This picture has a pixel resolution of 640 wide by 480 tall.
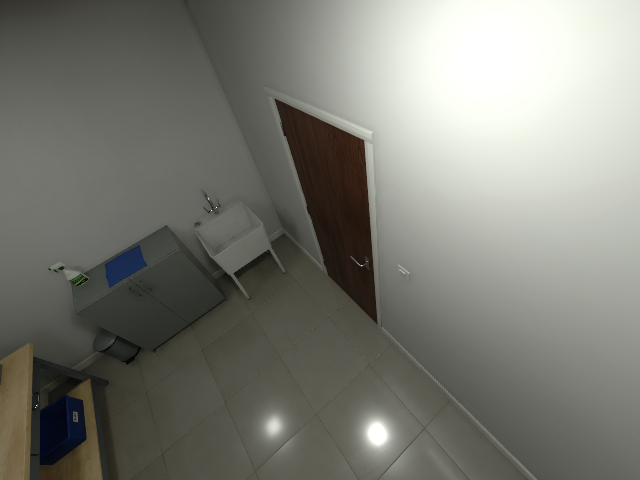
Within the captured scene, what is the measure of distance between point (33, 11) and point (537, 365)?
308.3 centimetres

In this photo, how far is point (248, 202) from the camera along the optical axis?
3.112 metres

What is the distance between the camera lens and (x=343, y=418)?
2255 mm

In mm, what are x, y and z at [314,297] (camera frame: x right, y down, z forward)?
(-60, 624, 3008)

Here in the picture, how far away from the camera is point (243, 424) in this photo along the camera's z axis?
236.2 cm

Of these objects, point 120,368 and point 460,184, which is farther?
point 120,368

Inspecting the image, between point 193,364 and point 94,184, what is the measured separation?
186.0 centimetres

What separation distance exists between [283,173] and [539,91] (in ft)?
6.255

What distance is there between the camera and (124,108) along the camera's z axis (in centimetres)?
201.3

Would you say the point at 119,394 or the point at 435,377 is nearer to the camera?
the point at 435,377

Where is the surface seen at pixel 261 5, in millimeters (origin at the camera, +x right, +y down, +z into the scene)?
(-257, -1030, 1217)

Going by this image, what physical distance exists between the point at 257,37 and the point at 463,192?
126.8cm

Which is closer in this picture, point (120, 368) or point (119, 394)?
point (119, 394)

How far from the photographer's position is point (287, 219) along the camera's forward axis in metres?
3.164

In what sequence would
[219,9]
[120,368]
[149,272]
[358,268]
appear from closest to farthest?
[219,9]
[358,268]
[149,272]
[120,368]

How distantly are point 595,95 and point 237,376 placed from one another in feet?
9.609

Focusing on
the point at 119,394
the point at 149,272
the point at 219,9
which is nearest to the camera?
the point at 219,9

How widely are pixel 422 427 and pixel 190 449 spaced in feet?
6.253

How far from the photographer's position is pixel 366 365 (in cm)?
247.5

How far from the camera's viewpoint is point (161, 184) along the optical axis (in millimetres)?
2450

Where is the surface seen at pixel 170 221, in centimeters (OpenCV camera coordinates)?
(-144.9, -17.9, 268.5)

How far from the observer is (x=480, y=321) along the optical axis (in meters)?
1.264

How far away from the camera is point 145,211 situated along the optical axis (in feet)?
8.181
